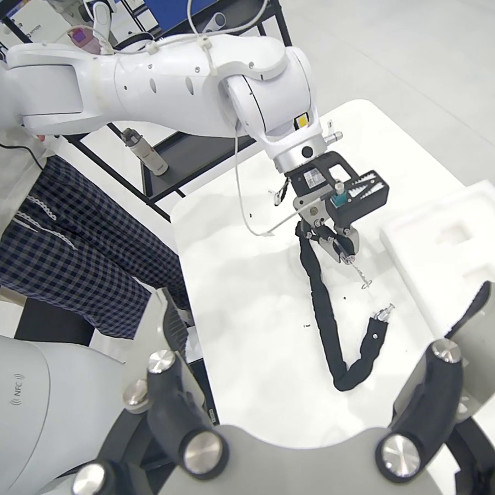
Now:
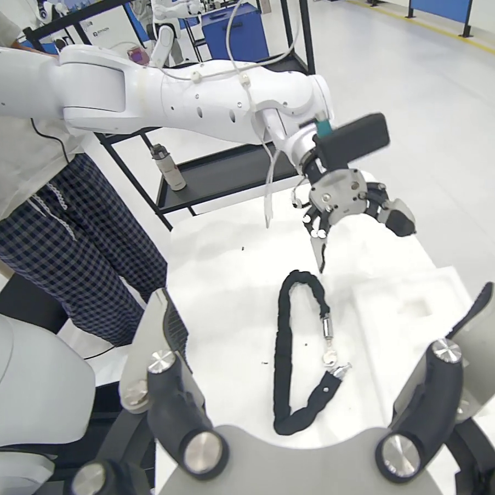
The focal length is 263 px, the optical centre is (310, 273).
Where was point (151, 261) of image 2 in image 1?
[157, 253]
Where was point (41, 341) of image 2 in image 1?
[76, 357]
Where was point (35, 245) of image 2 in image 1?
[37, 264]
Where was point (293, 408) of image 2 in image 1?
[348, 363]
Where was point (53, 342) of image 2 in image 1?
[88, 355]
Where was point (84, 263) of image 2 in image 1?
[92, 270]
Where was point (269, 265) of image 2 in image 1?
[283, 225]
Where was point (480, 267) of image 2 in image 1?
out of view
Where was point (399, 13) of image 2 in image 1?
out of view
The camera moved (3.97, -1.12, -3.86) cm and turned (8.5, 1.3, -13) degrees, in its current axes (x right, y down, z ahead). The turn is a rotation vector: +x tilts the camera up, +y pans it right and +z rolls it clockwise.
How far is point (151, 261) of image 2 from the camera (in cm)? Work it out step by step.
In image 1: (157, 253)
Lens distortion: small
With the camera's turn undone = (157, 253) rotated by (-8.5, -1.3, 13) degrees = (155, 257)
Disparity in x = 155 - 151 = 4 px, too small to triangulate
Depth ≈ 93.3 cm
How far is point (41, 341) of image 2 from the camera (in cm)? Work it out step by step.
In image 1: (76, 357)
Lens distortion: too large to triangulate
Depth ≈ 39.1 cm
